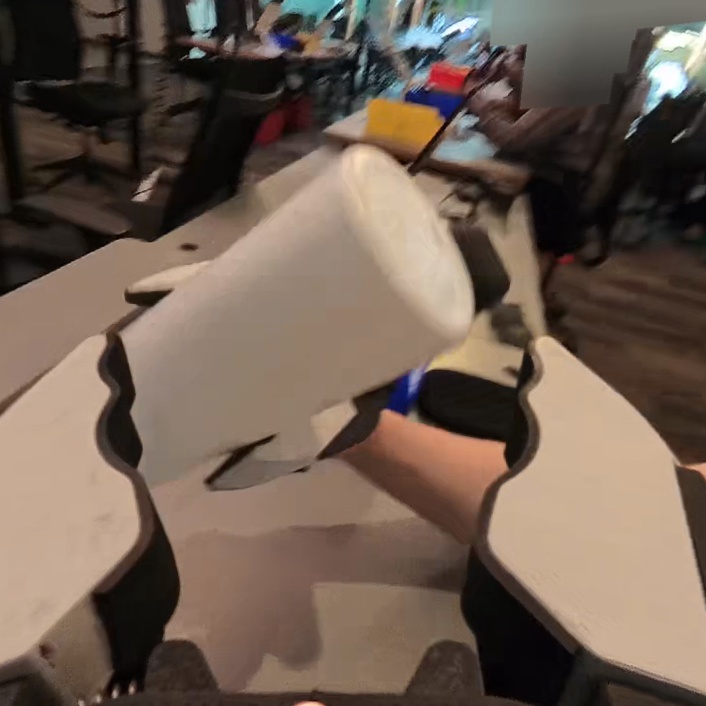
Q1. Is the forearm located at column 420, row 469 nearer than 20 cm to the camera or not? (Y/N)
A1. N

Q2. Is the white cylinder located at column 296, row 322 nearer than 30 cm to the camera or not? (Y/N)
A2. Y

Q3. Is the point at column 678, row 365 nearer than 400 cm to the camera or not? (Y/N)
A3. Y

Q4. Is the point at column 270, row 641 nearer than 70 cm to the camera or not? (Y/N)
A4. Y

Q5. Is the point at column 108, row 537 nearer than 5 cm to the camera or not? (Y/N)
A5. N

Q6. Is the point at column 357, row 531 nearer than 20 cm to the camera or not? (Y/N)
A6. N

